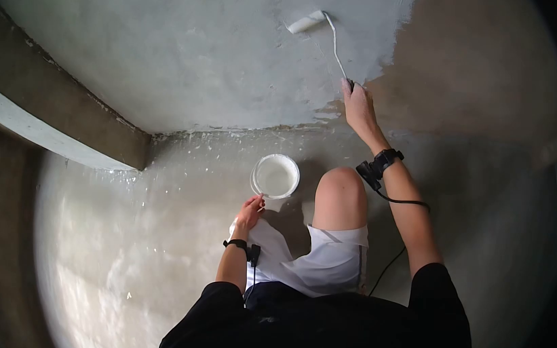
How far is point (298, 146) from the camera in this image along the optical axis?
3.361 ft

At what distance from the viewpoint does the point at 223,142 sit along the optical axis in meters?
1.035

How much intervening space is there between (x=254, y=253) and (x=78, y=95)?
913 millimetres

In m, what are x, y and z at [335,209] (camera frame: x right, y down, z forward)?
(0.111, 0.070, 0.391)

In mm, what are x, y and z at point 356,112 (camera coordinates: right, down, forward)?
(175, -133, 428)

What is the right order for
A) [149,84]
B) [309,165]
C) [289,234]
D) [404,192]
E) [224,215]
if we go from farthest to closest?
1. [309,165]
2. [224,215]
3. [289,234]
4. [149,84]
5. [404,192]

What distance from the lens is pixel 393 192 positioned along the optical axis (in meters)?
0.397

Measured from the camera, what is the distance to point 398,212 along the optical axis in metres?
0.397

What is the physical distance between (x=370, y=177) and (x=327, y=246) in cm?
17.6

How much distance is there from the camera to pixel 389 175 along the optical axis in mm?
398

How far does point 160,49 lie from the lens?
0.454 m

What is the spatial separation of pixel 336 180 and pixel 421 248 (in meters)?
0.229

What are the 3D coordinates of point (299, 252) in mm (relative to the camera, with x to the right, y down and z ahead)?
(83, 301, 763)

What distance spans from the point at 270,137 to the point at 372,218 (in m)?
0.646

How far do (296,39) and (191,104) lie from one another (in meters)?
0.515

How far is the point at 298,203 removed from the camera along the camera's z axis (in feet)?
3.181

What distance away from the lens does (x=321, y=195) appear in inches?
16.21

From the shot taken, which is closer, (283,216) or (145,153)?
(283,216)

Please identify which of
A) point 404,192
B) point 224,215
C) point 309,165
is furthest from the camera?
point 309,165

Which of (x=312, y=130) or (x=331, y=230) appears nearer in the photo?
(x=331, y=230)

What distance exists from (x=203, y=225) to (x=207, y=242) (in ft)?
0.265

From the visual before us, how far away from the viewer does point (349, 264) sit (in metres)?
0.416

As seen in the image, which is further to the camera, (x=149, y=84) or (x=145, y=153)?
(x=145, y=153)
